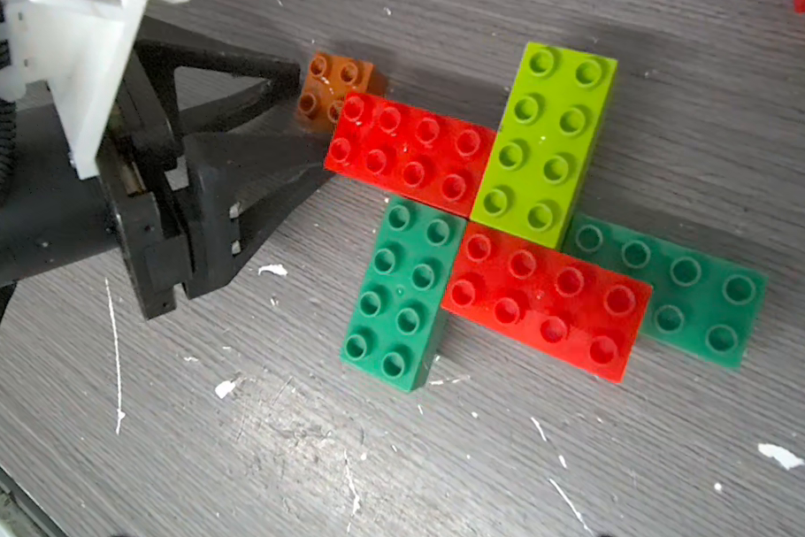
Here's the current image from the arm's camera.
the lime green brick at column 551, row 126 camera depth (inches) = 8.1
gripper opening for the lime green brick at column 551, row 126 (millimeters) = 32
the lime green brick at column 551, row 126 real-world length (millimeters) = 63
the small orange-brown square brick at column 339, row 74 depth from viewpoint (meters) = 0.269
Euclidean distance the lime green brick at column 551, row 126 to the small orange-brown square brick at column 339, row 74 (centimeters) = 10.4
